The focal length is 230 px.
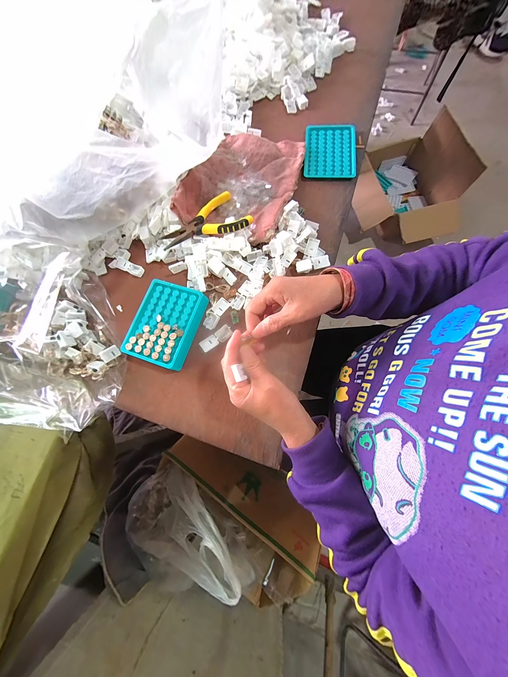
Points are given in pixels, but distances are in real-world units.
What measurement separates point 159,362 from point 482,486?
0.360 m

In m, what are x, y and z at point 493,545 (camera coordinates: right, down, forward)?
(0.136, 0.117, 0.130)

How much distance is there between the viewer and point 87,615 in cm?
50.9

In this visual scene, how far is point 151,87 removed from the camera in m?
0.317

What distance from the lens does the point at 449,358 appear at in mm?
199

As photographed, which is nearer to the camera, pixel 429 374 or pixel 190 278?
pixel 429 374

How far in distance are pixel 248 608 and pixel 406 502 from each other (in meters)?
0.723

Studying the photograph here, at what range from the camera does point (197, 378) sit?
372 millimetres

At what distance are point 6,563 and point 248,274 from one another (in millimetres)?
535

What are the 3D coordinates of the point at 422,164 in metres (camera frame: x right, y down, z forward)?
(0.851, -0.878, 1.151)

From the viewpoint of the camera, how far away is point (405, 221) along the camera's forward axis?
1.040m

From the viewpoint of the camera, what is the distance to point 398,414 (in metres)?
0.219

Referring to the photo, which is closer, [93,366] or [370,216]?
[93,366]

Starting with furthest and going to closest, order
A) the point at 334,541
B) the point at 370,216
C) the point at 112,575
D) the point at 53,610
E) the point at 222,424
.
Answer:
the point at 370,216
the point at 53,610
the point at 112,575
the point at 222,424
the point at 334,541

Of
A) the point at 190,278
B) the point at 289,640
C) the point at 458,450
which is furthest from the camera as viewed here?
the point at 289,640

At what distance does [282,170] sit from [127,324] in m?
0.415

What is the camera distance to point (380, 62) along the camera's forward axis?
497mm

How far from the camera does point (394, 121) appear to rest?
1.378m

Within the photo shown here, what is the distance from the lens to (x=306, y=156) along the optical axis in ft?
1.451

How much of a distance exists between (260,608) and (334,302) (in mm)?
840

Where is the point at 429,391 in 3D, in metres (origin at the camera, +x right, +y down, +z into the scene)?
(0.156, 0.047, 0.204)

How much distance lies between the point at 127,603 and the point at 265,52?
1.289 meters

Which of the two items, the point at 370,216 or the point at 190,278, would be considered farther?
the point at 370,216
